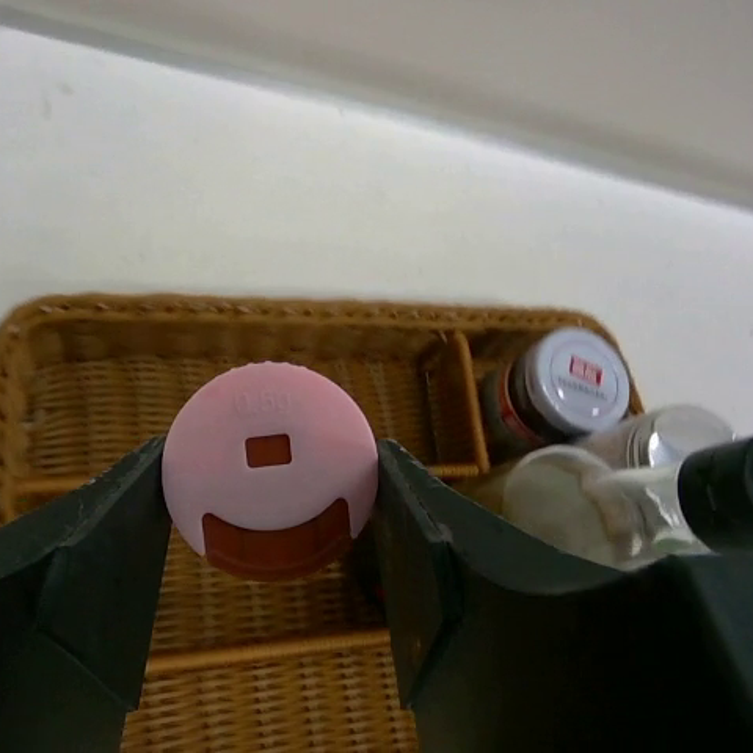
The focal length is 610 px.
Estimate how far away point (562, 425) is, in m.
0.338
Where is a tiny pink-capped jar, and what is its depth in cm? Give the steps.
Location: (269, 451)
Edges: (269, 363), (269, 579)
Apparent size = 579 − 363 = 216 px
True size ≈ 4.6 cm
Distance = focal length × true size / apparent size = 610 × 4.6 / 216 = 13.0 cm
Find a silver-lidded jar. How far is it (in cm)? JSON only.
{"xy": [667, 435], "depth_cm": 27.7}
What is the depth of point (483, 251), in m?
0.492
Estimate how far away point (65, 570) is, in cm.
7.7
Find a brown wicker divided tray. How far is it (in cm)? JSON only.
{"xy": [319, 642], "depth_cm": 30.1}
